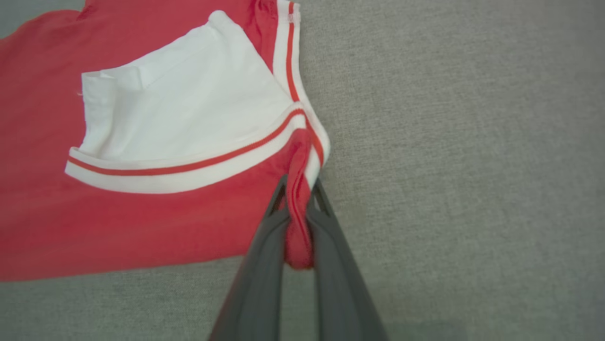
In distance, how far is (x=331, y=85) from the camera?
150 millimetres

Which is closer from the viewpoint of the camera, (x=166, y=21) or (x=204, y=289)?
(x=204, y=289)

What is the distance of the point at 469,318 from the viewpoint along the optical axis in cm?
11.4

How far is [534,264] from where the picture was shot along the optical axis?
115mm

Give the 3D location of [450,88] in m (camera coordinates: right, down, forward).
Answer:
(0.093, -0.049, 0.142)

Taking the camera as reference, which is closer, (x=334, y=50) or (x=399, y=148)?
(x=399, y=148)

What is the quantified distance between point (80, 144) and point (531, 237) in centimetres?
28.8

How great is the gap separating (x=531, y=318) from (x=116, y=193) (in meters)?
0.25

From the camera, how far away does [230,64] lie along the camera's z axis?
15.3 centimetres

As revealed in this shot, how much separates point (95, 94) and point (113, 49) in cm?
5.8

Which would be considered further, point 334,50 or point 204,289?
point 334,50

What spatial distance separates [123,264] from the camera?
13.5 cm

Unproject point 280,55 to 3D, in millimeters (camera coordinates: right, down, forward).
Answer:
(-14, -74, 152)

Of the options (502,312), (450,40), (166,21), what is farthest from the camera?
(166,21)

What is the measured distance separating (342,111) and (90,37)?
21.6 centimetres

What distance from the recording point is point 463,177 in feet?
0.42

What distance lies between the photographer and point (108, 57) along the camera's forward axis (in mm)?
174

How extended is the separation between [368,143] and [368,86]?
39 mm

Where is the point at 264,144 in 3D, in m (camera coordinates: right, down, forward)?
(-0.021, -0.013, 0.131)

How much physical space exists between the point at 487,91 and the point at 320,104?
4.08 inches

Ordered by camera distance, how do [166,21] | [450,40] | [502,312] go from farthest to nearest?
[166,21]
[450,40]
[502,312]

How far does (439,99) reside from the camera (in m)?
0.14

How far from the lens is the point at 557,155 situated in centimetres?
12.5
